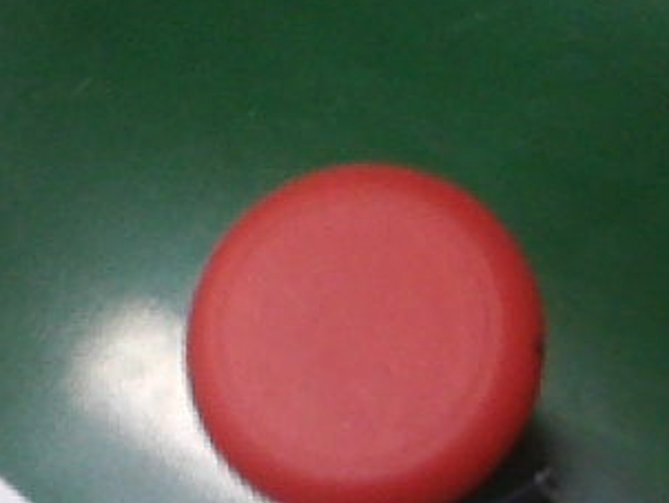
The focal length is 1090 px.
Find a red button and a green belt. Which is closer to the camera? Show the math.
Red button: at (366, 342), depth ≈ 11.1 cm
Green belt: at (38, 85), depth ≈ 21.7 cm
Compare the depths: 11.1 < 21.7
Closer: red button
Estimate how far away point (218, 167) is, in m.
0.20
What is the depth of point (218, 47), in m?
0.21
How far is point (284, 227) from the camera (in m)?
0.12
